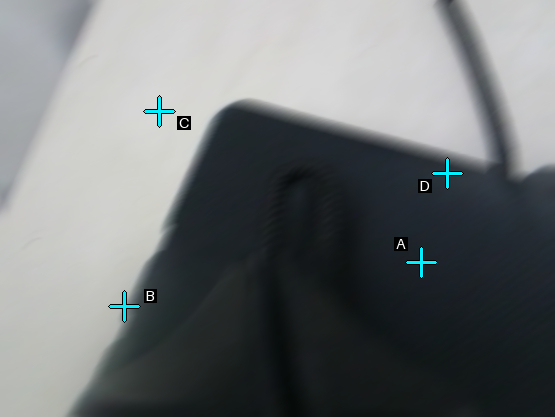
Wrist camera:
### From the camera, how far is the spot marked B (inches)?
approx. 10.3 inches

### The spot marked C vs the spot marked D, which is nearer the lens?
the spot marked D

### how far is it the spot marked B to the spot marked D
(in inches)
approx. 7.8 inches

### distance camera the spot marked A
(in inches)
approx. 5.3 inches

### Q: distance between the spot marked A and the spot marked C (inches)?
approx. 8.4 inches

